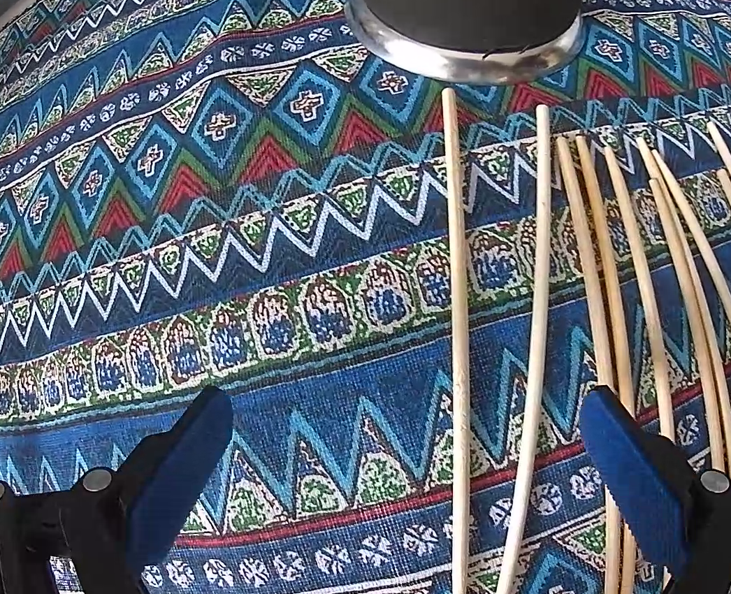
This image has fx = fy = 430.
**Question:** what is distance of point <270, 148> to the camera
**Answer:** It's about 16.0 cm away.

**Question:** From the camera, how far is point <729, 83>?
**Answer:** It's roughly 14.8 cm from the lens.

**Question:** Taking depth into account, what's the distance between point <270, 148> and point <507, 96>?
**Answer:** 9.9 cm

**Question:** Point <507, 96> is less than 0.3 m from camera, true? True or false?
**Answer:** true

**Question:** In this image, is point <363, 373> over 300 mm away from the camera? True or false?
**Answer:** false

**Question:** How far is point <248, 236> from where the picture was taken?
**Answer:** Maybe 15.2 cm.

